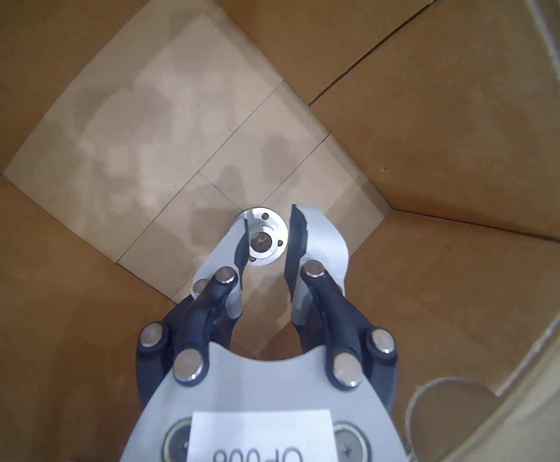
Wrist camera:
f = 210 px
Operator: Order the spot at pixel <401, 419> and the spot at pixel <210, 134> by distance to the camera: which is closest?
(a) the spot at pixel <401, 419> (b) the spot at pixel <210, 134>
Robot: (a) the spot at pixel <401, 419>
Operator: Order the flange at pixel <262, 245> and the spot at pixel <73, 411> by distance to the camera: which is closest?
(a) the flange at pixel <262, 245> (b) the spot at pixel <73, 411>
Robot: (b) the spot at pixel <73, 411>
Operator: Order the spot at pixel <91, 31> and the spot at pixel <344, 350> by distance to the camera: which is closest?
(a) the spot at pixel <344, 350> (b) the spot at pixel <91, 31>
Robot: (a) the spot at pixel <344, 350>
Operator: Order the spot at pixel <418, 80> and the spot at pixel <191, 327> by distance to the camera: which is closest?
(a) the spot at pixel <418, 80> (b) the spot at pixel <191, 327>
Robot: (b) the spot at pixel <191, 327>
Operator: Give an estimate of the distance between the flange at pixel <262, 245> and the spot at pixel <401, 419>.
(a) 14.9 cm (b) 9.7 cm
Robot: (a) 14.9 cm
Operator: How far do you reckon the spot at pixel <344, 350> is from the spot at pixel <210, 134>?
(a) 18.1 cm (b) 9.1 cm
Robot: (a) 18.1 cm
